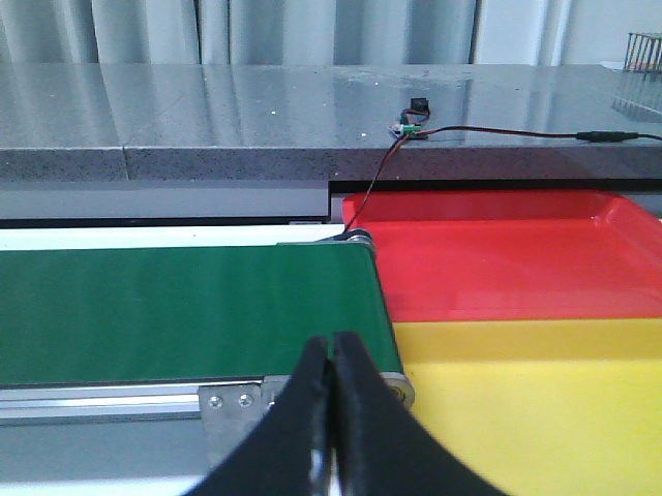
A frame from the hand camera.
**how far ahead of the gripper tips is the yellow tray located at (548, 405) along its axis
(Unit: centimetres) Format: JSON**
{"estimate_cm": 18.5}

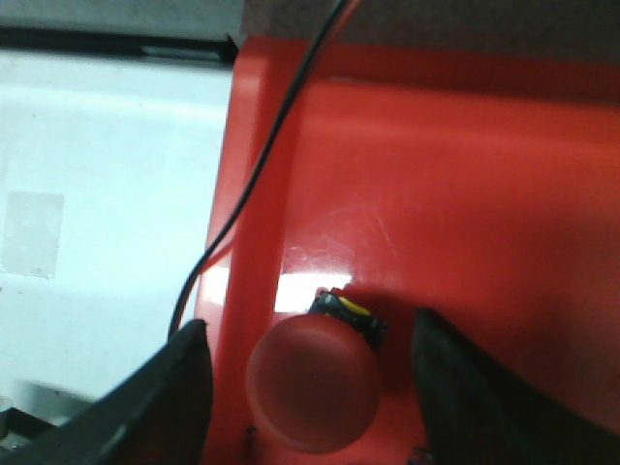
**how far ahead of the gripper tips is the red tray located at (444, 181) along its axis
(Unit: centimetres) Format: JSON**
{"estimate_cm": 10.0}

